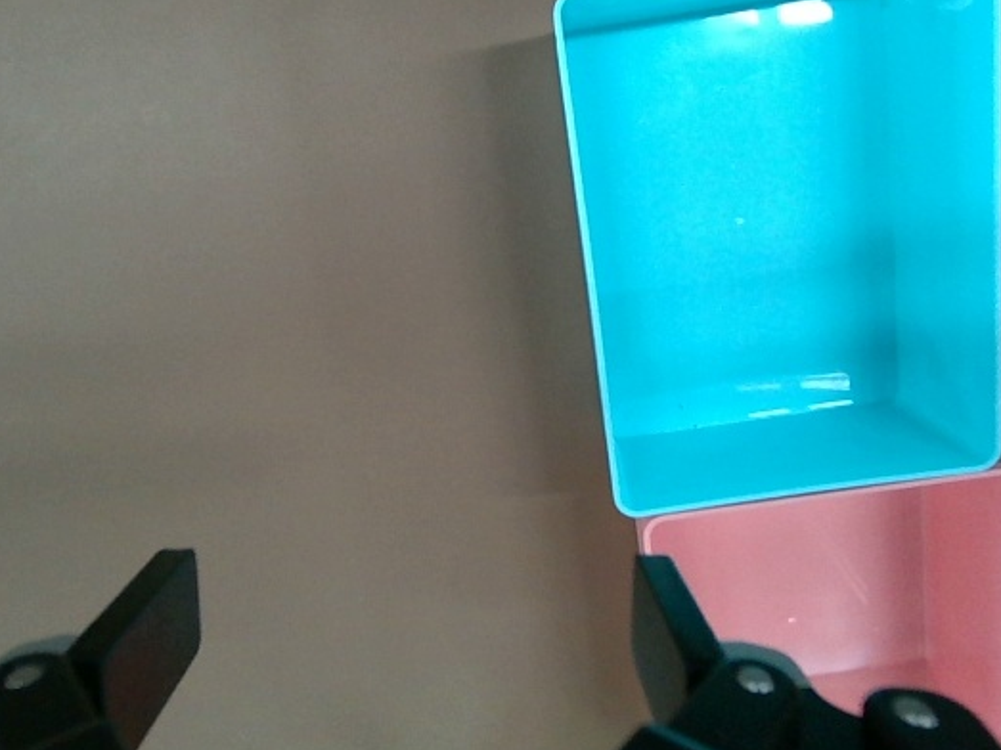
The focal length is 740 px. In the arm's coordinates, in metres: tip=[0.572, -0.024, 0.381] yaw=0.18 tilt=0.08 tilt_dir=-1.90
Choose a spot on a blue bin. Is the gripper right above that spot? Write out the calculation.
Blue bin: at (755, 222)
Going straight down, the gripper lands at: (472, 286)
Gap right in the image: about 0.200 m
Gap up in the image: about 0.045 m
Image right, in the arm's axes = (cos(yaw), sin(yaw)) = (cos(0.18), sin(0.18)) = (0.984, 0.179)
Image up, in the arm's axes = (-sin(yaw), cos(yaw)) = (-0.179, 0.984)
Move = gap right * image right + gap up * image up = 0.200 * (0.984, 0.179) + 0.045 * (-0.179, 0.984) = (0.189, 0.080) m
Goal = tip + move = (0.572, -0.024) + (0.189, 0.080) = (0.761, 0.056) m
Distance to move = sqrt(0.189^2 + 0.080^2) = 0.205 m
Lined up (within 0.02 m)? 0.205 >= 0.02, so no
